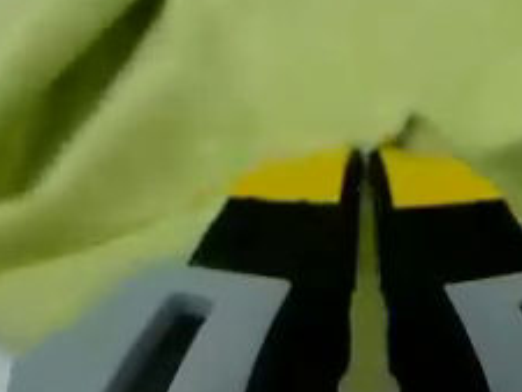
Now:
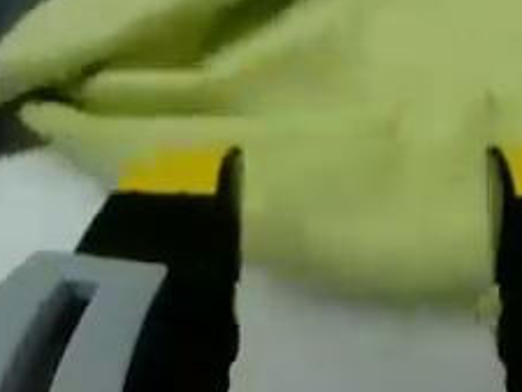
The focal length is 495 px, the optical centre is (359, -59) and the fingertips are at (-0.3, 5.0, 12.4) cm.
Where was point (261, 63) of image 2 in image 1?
[98, 155]
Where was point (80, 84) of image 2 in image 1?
out of view
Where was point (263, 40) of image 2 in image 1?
[100, 119]
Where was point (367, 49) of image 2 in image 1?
[229, 89]
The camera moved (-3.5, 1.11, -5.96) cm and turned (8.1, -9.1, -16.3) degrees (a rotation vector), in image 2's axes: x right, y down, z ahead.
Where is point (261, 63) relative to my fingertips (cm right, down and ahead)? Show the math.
In image 1: (98, 155)
Lens distortion: too large to triangulate
Depth by eye: about 18.5 cm
Right of the camera: about -3.8 cm
Down from the camera: about 4.7 cm
From the fingertips = (right, down, depth) - fingertips = (-3.8, 4.7, 18.5) - (-0.3, 5.0, 12.4) = (-3.5, -0.3, 6.1) cm
Would closing now pinch that exact spot? no
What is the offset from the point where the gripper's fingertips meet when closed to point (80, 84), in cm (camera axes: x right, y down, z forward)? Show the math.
In image 1: out of view, so can't triangulate
Depth by eye: about 15.7 cm
Right of the camera: about -10.4 cm
Down from the camera: about 5.3 cm
From the fingertips = (right, down, depth) - fingertips = (-10.4, 5.3, 15.7) - (-0.3, 5.0, 12.4) = (-10.1, 0.3, 3.3) cm
Would closing now pinch that exact spot? no
